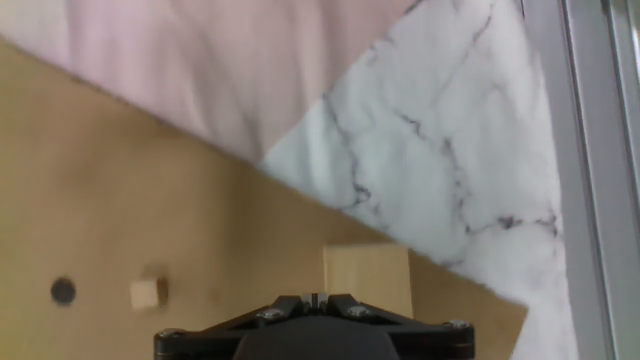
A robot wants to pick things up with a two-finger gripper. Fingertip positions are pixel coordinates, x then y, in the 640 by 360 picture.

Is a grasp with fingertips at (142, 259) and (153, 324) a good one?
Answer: Yes

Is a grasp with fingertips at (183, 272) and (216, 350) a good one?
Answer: No

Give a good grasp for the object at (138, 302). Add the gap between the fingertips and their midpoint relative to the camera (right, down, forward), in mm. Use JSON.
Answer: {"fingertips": [[124, 295], [178, 286]], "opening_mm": 43, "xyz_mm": [-138, 93, 364]}

